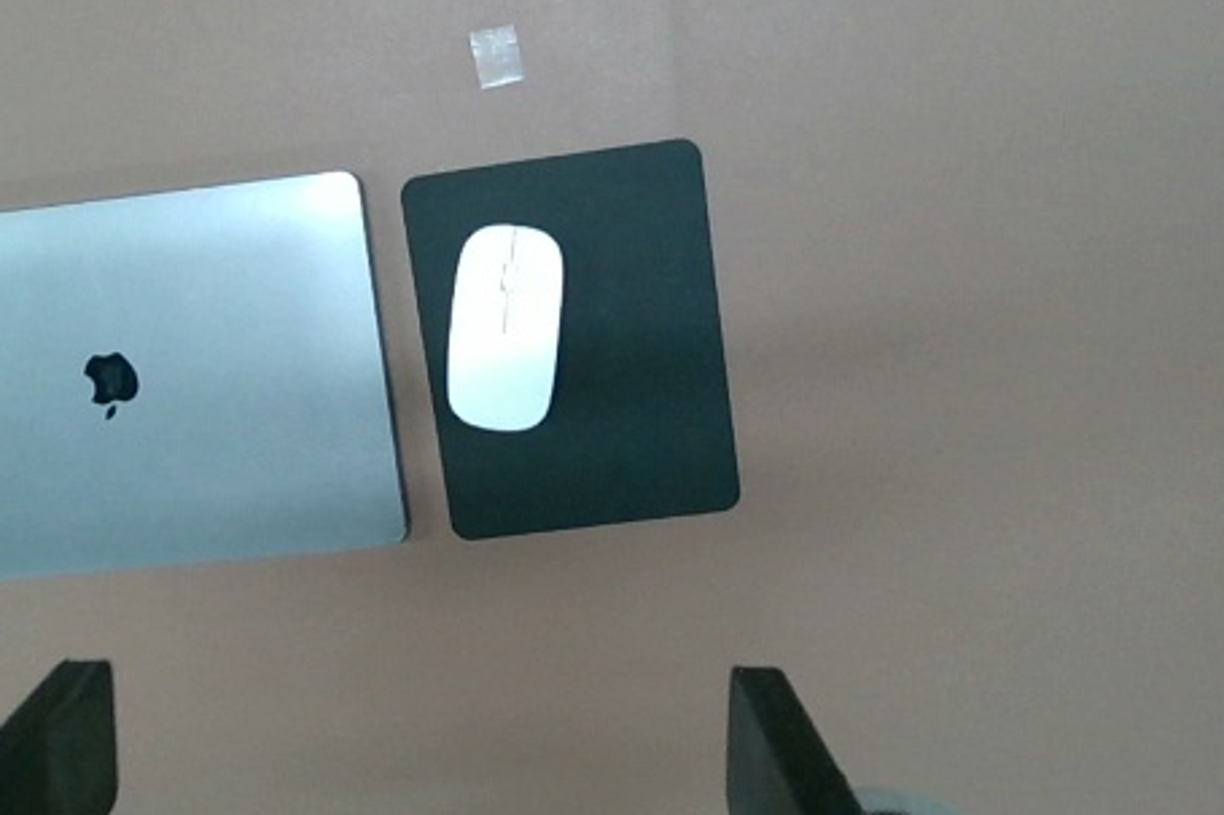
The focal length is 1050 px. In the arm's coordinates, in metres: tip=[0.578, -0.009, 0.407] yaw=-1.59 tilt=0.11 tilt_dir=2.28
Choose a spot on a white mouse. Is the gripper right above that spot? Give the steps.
White mouse: at (509, 291)
Going straight down, the gripper lands at: (531, 293)
Gap right in the image ≈ -0.012 m
Gap up in the image ≈ 0.001 m
Image right, in the arm's axes = (cos(yaw), sin(yaw)) = (cos(-1.59), sin(-1.59)) = (-0.019, -1.000)
Image up, in the arm's axes = (-sin(yaw), cos(yaw)) = (1.000, -0.019)
Move = gap right × image right + gap up × image up = -0.012 × (-0.019, -1.000) + 0.001 × (1.000, -0.019) = (0.001, 0.012) m
Target = tip + move = (0.578, -0.009) + (0.001, 0.012) = (0.579, 0.003) m
Distance to move = √(0.001² + 0.012²) = 0.012 m
Lined up (within 0.02 m)? 0.012 < 0.02, so yes
